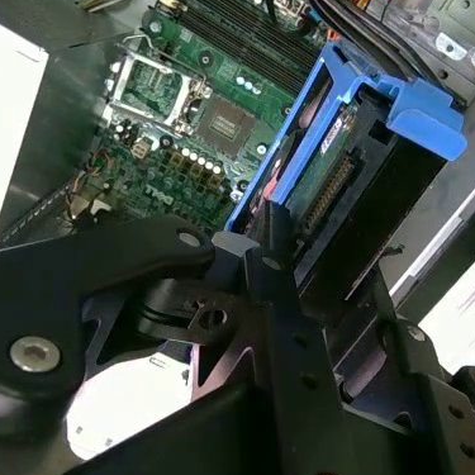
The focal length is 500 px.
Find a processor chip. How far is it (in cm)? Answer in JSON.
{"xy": [227, 126], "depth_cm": 41.1}
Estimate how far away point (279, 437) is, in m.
0.069
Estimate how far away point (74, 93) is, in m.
0.325
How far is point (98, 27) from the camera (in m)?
0.347
